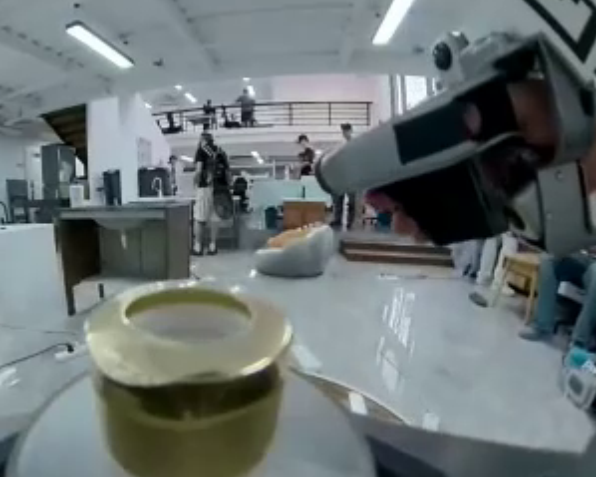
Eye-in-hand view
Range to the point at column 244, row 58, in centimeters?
Roughly 446.6 cm.
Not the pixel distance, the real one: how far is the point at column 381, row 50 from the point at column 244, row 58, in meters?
Close to 2.095 m.
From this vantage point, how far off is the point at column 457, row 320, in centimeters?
About 235.1 cm from the camera.
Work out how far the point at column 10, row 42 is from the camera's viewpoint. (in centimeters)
The depth is 221.4 cm.
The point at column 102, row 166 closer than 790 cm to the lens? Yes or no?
Yes.
